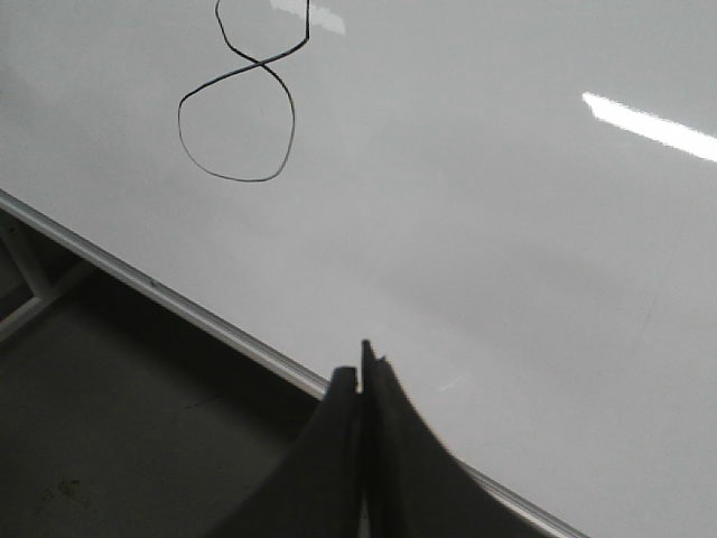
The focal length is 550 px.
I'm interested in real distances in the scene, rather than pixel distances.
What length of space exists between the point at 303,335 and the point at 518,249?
0.18 metres

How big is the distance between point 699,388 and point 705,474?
0.06m

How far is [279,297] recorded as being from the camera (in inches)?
17.61

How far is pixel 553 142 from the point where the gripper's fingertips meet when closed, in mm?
269

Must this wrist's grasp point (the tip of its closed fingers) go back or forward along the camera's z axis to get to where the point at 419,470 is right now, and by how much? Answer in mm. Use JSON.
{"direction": "back", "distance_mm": 42}

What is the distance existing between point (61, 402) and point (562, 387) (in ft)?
3.62

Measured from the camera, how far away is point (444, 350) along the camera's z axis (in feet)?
1.29

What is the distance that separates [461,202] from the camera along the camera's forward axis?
1.207ft

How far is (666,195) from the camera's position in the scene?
0.32 meters

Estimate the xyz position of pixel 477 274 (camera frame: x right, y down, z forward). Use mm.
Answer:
(83, 12, 372)

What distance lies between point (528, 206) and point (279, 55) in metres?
0.21

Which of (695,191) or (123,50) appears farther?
(123,50)

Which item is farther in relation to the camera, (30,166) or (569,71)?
(30,166)

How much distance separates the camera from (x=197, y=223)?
18.48 inches

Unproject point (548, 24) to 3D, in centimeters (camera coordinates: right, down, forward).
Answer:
(11.4, -13.6, 32.7)

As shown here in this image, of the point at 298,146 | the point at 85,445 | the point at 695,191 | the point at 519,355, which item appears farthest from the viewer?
the point at 85,445

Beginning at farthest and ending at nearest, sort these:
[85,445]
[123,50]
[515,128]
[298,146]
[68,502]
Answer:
1. [85,445]
2. [68,502]
3. [123,50]
4. [298,146]
5. [515,128]

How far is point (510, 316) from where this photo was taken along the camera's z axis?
368mm

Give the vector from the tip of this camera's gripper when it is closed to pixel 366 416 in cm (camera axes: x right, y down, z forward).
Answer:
(-0.1, -0.5, -2.5)

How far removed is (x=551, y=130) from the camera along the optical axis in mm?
336

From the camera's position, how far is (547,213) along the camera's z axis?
1.134ft

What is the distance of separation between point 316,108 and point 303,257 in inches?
4.44

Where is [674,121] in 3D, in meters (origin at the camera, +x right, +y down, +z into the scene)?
(0.178, -0.075, 0.309)

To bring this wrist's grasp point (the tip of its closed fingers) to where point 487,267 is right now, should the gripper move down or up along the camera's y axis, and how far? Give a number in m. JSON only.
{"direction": "up", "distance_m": 0.024}

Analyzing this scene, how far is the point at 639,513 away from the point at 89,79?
1.792 feet

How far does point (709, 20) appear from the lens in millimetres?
295
